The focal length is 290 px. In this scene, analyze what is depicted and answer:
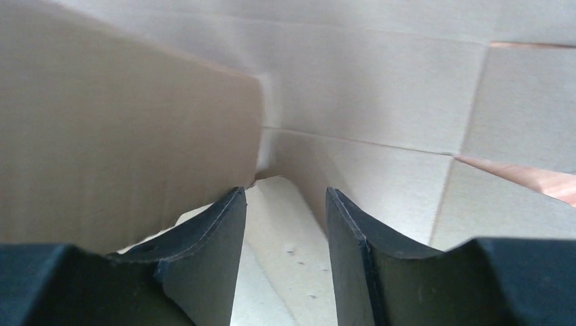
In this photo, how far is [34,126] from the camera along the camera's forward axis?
0.066m

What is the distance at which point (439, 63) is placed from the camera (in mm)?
150

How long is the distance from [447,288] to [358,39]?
0.145 meters

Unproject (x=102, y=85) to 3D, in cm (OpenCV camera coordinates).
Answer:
(-5.0, -2.1, 7.9)

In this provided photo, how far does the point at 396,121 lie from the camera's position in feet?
0.527

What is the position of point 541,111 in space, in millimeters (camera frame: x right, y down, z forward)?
(127, -25, 143)

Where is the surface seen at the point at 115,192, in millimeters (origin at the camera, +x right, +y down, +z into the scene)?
(-51, 9, 88)

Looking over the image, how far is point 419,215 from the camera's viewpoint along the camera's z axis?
0.167 meters

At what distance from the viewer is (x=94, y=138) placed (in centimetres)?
7.9

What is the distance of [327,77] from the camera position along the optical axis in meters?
0.165

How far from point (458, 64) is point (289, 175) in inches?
4.32

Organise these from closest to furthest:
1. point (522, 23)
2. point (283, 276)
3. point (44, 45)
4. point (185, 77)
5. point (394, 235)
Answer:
point (44, 45)
point (394, 235)
point (185, 77)
point (522, 23)
point (283, 276)

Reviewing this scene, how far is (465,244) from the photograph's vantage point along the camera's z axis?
0.038 m

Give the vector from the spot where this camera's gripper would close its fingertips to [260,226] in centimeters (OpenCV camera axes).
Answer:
(-1.0, 2.5, 4.3)

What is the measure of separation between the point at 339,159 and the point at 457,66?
0.078 metres

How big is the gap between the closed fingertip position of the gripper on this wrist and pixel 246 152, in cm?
3.2

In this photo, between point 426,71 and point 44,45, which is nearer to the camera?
point 44,45

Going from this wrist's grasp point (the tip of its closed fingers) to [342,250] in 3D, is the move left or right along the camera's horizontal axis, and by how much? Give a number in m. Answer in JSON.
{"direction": "right", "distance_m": 0.026}

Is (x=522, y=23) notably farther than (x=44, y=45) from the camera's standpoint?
Yes

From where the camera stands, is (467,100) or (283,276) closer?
(467,100)

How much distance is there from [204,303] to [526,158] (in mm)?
167

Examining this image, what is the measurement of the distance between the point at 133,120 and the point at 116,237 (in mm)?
37

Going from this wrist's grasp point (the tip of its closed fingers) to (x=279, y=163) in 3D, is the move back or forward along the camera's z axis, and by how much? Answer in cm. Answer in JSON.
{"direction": "forward", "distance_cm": 3.2}

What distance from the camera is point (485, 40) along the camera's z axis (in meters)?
0.144

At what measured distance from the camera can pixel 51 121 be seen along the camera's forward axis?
0.069 meters

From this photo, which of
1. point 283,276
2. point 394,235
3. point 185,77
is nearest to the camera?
point 394,235

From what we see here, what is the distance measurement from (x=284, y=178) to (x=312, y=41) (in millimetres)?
82
